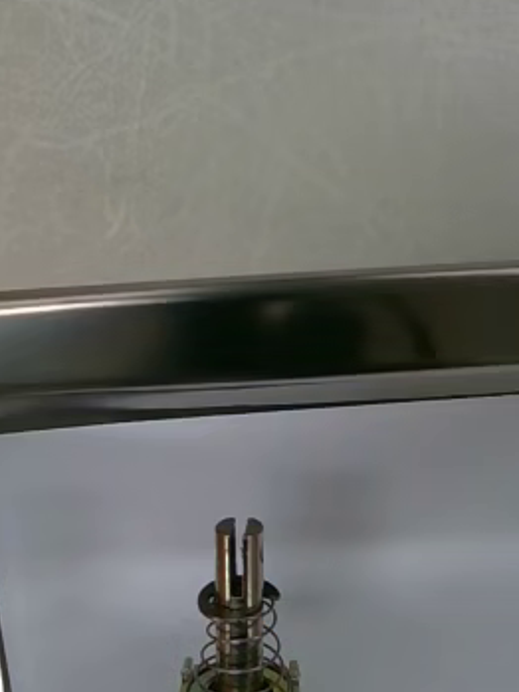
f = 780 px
[INFO] the spot at pixel x=319, y=246 z-depth (m): 0.118
[INFO] the spot at pixel x=133, y=387/the spot at pixel x=226, y=129 closer to camera: spot at pixel x=133, y=387
[INFO] the spot at pixel x=478, y=484 distance from lens (m): 0.126
[INFO] range to the spot at pixel x=228, y=504 (m): 0.123
[INFO] point-to-point distance the spot at pixel x=228, y=504–the spot at pixel x=478, y=484 (m): 0.040
